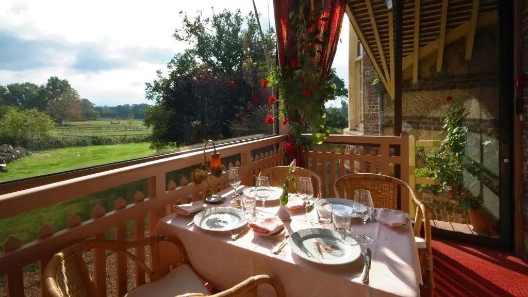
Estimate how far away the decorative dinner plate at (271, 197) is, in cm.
170.7
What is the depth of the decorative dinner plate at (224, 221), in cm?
135.7
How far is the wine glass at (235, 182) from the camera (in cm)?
162.6
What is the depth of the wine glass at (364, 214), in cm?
122.7
